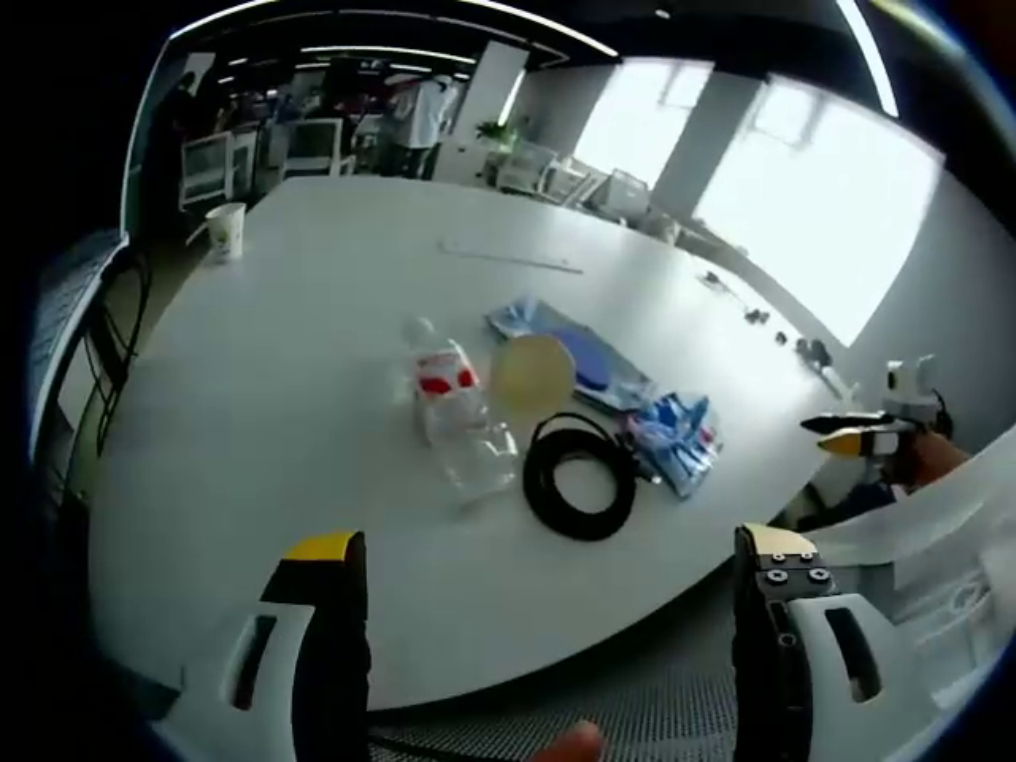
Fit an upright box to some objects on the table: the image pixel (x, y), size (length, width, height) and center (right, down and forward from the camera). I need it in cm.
- clear plastic bottle: [477, 451], [17.9, 6.1, 5.7], [-5.4, 0.9, 27.9] cm

